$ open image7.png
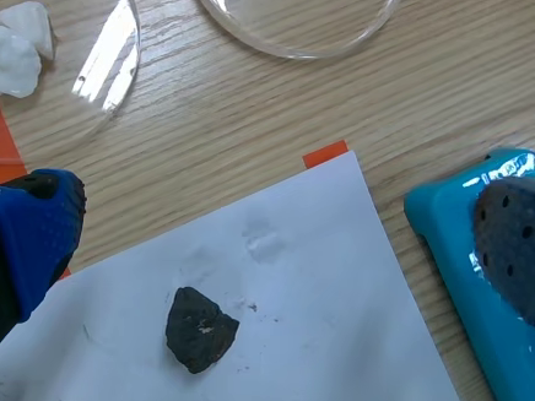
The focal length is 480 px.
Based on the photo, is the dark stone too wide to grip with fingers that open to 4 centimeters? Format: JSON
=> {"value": false}
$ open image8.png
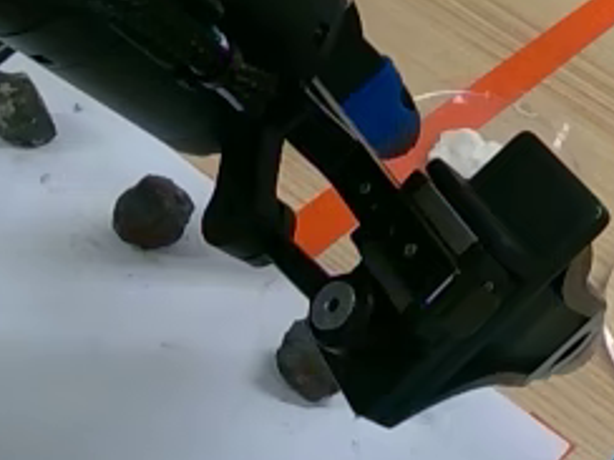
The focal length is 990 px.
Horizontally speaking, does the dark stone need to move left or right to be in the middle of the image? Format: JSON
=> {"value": "right"}
